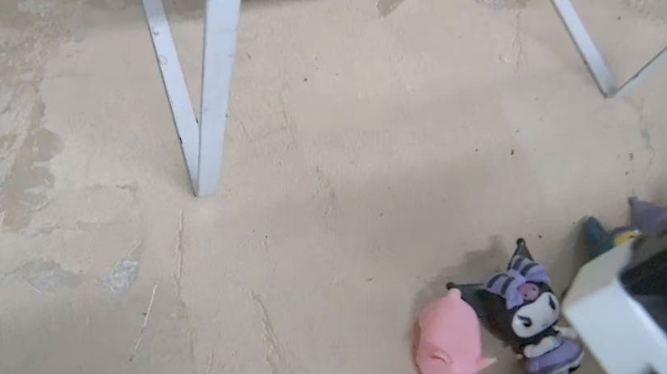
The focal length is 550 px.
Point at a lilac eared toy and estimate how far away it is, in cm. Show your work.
Position in the image: (517, 302)
Edge pixels: (495, 274), (568, 373)
Size in the image = sqrt((568 - 495)**2 + (373 - 274)**2) = 123 px
True size ~ 5.8 cm
Distance = focal length * true size / size in the image = 550 * 5.8 / 123 = 25.9 cm
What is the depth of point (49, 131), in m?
0.307
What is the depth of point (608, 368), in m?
0.169
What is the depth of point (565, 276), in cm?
31.8
